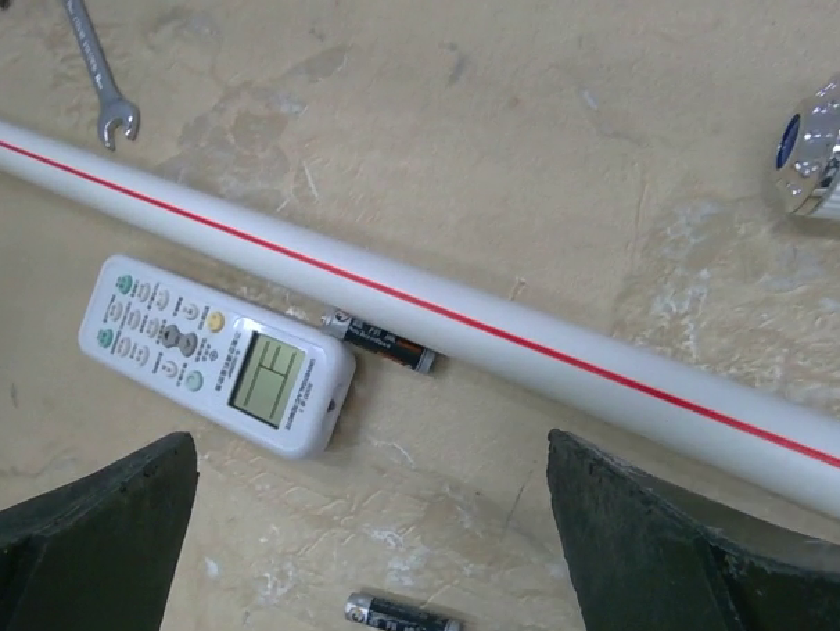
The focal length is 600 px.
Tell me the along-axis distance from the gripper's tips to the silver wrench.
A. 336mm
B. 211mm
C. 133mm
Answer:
B. 211mm
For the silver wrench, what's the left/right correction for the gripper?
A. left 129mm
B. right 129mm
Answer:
A. left 129mm
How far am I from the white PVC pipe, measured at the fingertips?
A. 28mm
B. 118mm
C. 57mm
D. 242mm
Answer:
B. 118mm
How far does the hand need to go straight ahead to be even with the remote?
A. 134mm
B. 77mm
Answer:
B. 77mm
